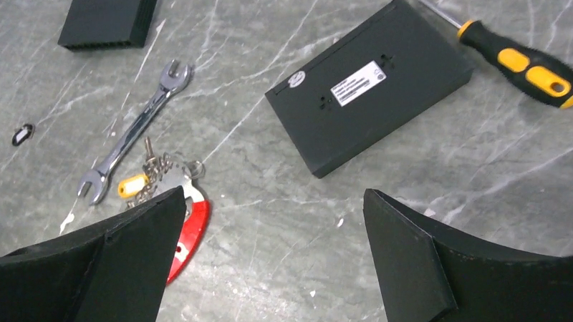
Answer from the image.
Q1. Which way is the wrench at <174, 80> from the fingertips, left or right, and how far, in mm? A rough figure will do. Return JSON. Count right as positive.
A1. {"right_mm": -136}

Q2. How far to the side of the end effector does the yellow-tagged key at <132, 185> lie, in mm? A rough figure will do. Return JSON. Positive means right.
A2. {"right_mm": -185}

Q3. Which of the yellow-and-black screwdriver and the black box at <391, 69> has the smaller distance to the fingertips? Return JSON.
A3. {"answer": "black box"}

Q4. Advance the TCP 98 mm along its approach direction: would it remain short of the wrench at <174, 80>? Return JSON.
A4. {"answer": true}

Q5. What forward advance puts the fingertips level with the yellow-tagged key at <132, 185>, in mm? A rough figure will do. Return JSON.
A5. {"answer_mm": 137}

